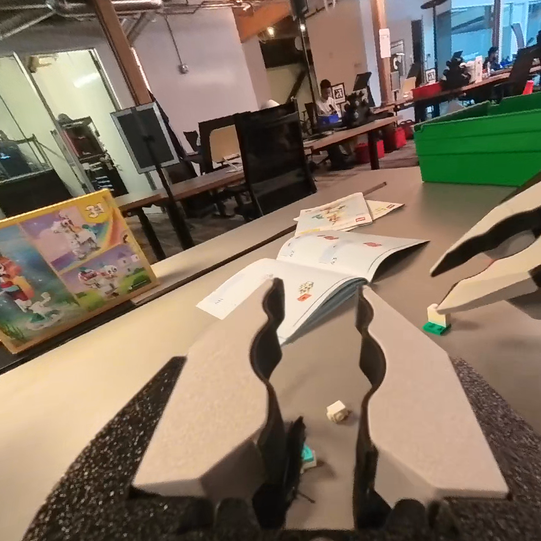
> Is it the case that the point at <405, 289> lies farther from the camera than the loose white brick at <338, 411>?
yep
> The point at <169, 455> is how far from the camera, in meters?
about 0.067 meters
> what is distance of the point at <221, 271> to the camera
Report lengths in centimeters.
about 52.3 centimeters
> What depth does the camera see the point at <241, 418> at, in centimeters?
about 7.3 centimeters
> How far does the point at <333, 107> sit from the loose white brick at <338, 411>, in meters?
about 4.938 meters
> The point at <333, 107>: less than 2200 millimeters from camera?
nope
